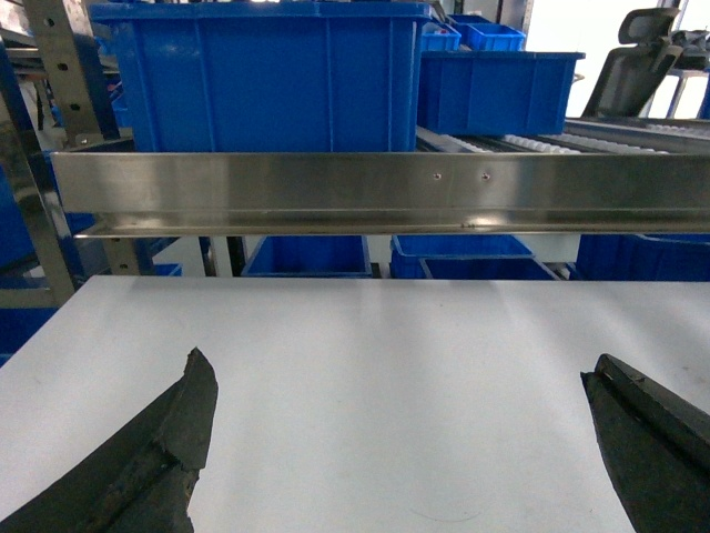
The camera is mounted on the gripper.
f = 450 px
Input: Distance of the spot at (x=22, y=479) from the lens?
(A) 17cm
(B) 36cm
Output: B
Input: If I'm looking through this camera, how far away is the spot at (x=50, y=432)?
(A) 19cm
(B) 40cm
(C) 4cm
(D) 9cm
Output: B
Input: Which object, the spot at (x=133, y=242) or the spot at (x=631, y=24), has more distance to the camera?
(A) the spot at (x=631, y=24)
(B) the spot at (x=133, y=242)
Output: A
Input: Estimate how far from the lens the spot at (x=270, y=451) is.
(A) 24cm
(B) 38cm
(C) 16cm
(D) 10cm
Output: B
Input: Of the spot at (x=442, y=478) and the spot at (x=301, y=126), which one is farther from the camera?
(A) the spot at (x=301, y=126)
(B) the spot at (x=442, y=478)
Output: A
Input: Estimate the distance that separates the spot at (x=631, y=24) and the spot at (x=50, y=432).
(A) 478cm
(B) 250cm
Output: B
